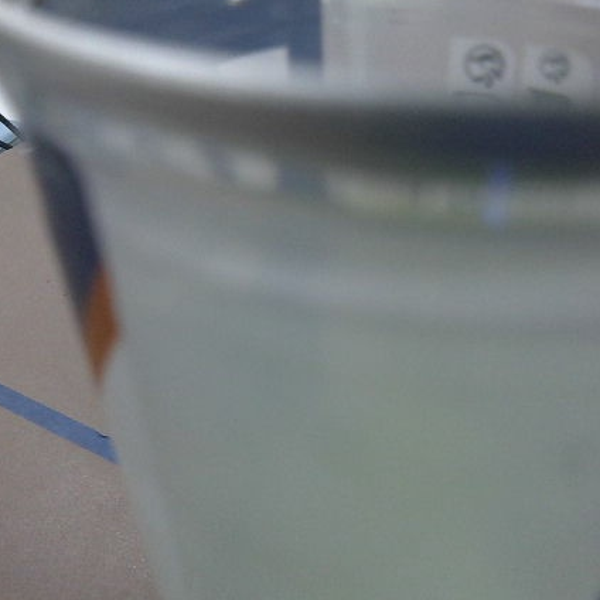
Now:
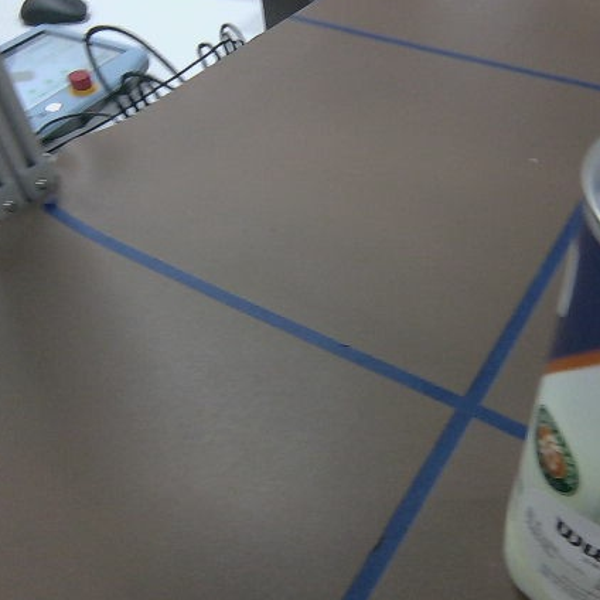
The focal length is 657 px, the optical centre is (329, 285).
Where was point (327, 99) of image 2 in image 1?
hidden
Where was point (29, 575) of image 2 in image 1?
out of view
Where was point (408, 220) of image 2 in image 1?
hidden
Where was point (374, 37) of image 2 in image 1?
hidden
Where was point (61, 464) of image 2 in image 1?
out of view
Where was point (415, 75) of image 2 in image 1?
hidden
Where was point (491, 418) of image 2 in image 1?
hidden
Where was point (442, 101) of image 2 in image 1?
hidden
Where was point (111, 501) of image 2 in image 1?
out of view
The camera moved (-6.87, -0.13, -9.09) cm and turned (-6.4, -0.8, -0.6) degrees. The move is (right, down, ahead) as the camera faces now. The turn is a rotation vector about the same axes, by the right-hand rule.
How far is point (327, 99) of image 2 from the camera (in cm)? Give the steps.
Match in image 1: hidden, so can't triangulate
Depth: about 62.4 cm
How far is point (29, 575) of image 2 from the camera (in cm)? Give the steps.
Match in image 1: out of view, so can't triangulate
Depth: about 29.1 cm
